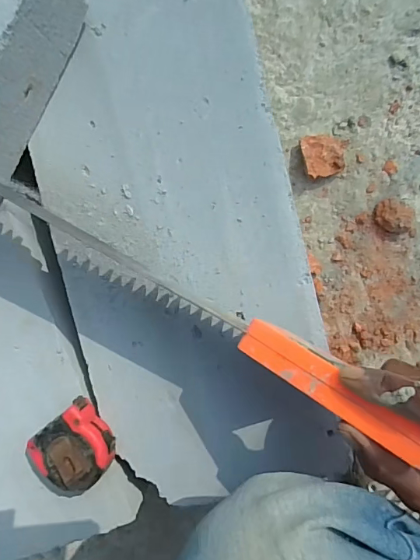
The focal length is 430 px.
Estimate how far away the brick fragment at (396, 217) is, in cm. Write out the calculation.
Opposite edges: (373, 216), (414, 216)
Real span ≈ 4.6 cm
Span in pixels = 414 − 373 = 41 px
Distance = focal length × real span / span in pixels = 430 × 4.6 / 41 = 48.2 cm
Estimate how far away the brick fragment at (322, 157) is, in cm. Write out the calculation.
Opposite edges: (299, 147), (345, 147)
Real span ≈ 5.0 cm
Span in pixels = 345 − 299 = 46 px
Distance = focal length × real span / span in pixels = 430 × 5.0 / 46 = 46.7 cm
